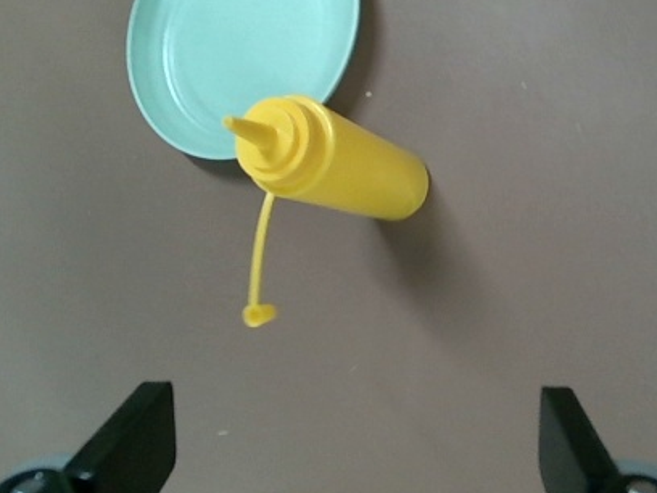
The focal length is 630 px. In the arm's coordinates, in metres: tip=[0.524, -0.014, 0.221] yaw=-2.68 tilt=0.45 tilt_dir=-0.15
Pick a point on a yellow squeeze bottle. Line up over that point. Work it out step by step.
Yellow squeeze bottle: at (308, 153)
Going straight down, the gripper lands at: (519, 318)
Offset right in the picture ~ -0.059 m
Offset up in the picture ~ 0.081 m
Picture right, in the arm's axes = (cos(yaw), sin(yaw)) = (cos(-2.68), sin(-2.68)) = (-0.895, -0.445)
Picture up, in the arm's axes = (-sin(yaw), cos(yaw)) = (0.445, -0.895)
Move = offset right * picture right + offset up * picture up = -0.059 * (-0.895, -0.445) + 0.081 * (0.445, -0.895) = (0.089, -0.046) m
Goal = tip + move = (0.524, -0.014) + (0.089, -0.046) = (0.613, -0.060) m
Length of the move = sqrt(0.089**2 + (-0.046)**2) = 0.100 m
Already lined up (within 0.02 m)? 0.100 >= 0.02, so no
